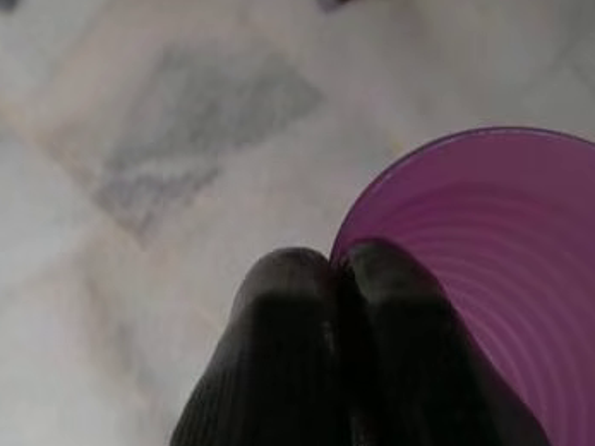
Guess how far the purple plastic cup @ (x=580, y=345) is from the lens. Estimated at 14.0 centimetres.
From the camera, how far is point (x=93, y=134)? 78.3 centimetres from the camera.
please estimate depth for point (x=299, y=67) Around 77.7 centimetres.
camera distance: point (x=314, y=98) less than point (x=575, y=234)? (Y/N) N.
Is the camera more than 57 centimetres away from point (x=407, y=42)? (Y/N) Y.
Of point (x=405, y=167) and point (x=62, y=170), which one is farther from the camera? Point (x=62, y=170) is further.
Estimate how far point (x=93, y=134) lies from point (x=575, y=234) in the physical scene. The distance is about 71.4 centimetres.
